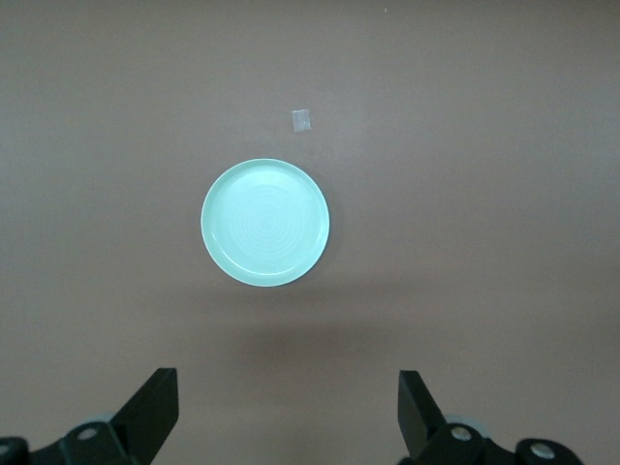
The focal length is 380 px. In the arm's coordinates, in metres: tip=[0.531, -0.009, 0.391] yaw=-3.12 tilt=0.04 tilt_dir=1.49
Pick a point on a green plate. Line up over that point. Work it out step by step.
Green plate: at (265, 213)
Where the gripper would land: (307, 246)
Error right in the picture: about -0.059 m
Error up in the picture: about 0.049 m
Picture right, in the arm's axes = (cos(yaw), sin(yaw)) = (cos(-3.12), sin(-3.12)) = (-1.000, -0.022)
Picture up, in the arm's axes = (-sin(yaw), cos(yaw)) = (0.022, -1.000)
Move = error right * picture right + error up * picture up = -0.059 * (-1.000, -0.022) + 0.049 * (0.022, -1.000) = (0.060, -0.048) m
Target = tip + move = (0.531, -0.009) + (0.060, -0.048) = (0.591, -0.057) m
Length of the move = sqrt(0.060^2 + (-0.048)^2) = 0.077 m
Lined up already (within 0.02 m)? 0.077 >= 0.02, so no
